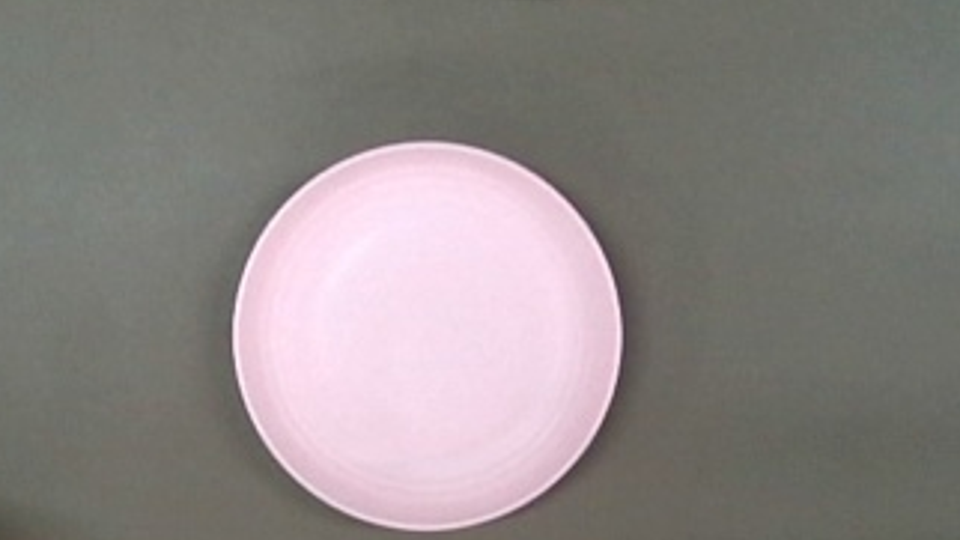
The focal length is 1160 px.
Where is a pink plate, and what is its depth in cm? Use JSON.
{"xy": [424, 305], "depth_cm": 61.2}
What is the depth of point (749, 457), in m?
0.619
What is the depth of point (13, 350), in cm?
63.5
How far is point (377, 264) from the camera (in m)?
0.610
